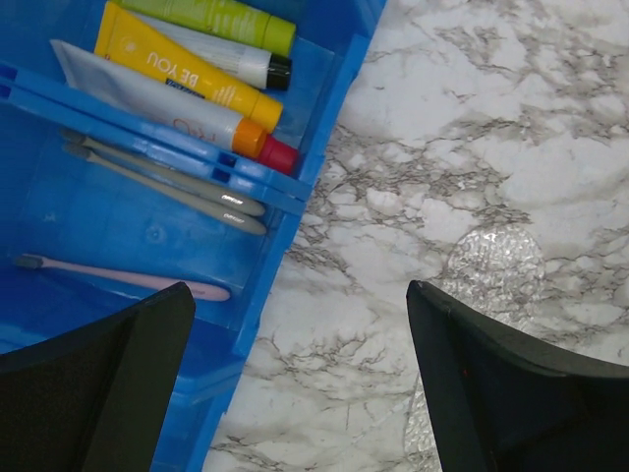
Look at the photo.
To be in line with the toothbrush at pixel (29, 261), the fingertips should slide 9 inches to the left.
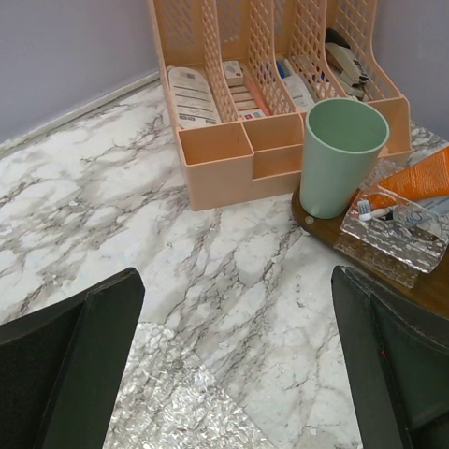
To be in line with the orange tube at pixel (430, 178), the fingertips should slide 7 inches to the right.
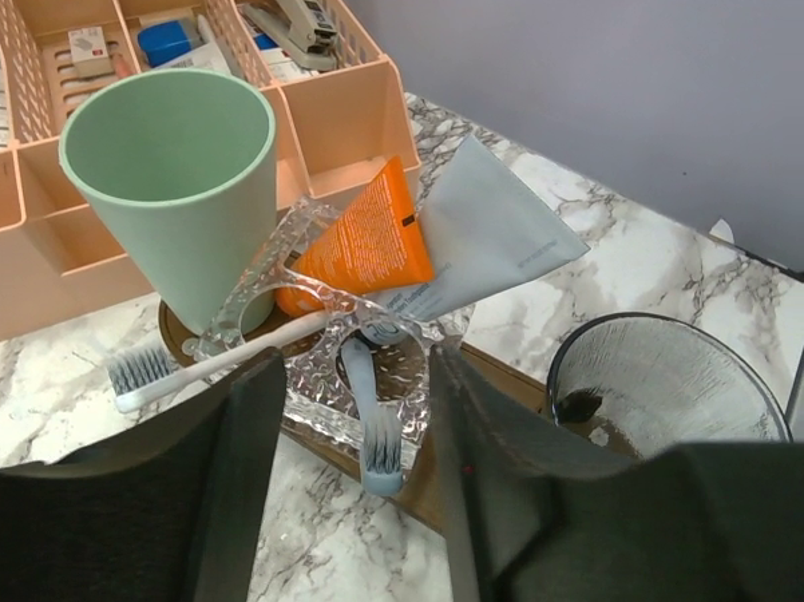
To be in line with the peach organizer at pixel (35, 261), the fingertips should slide 7 inches to the left.
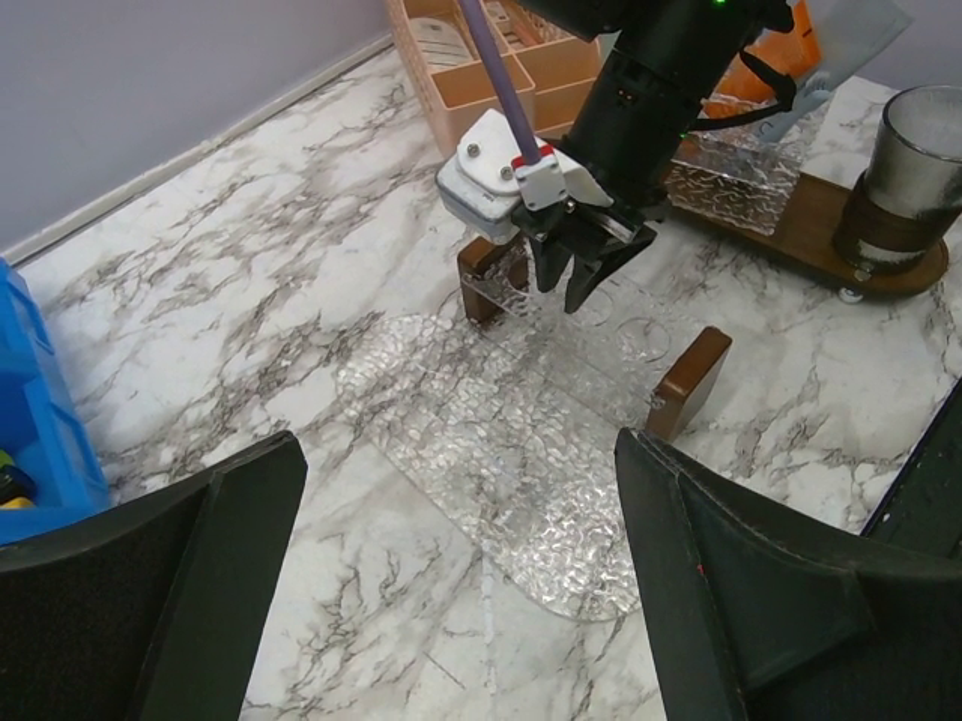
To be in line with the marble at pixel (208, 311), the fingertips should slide 9 inches to the left.
